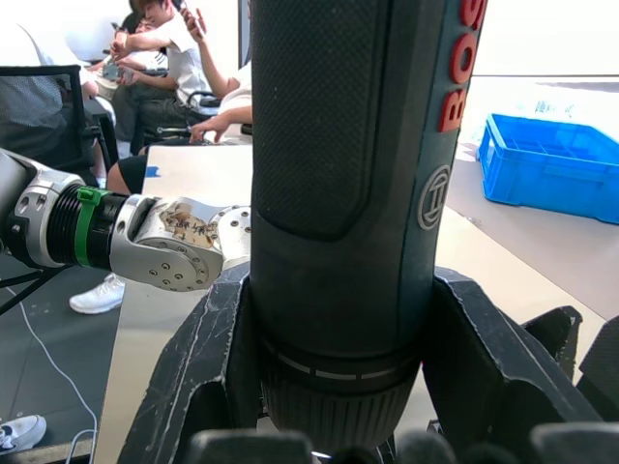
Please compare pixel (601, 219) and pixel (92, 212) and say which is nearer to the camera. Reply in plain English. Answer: Looking at pixel (601, 219) and pixel (92, 212), the camera sits closer to pixel (92, 212).
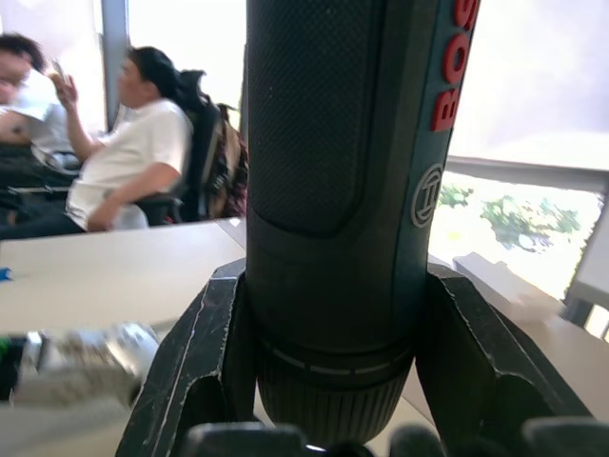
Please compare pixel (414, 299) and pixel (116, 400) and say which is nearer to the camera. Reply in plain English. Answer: Looking at pixel (414, 299) and pixel (116, 400), the camera sits closer to pixel (414, 299).
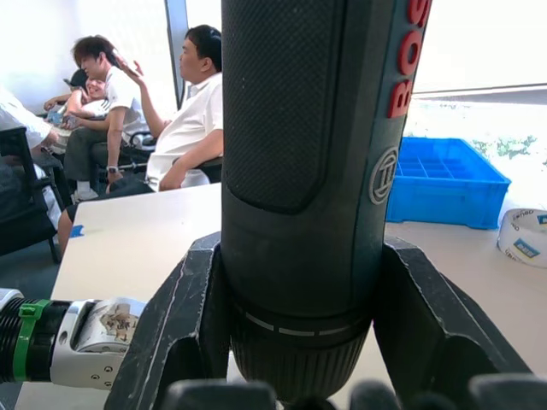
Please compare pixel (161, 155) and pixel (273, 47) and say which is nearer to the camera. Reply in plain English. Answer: Looking at pixel (161, 155) and pixel (273, 47), the camera sits closer to pixel (273, 47).
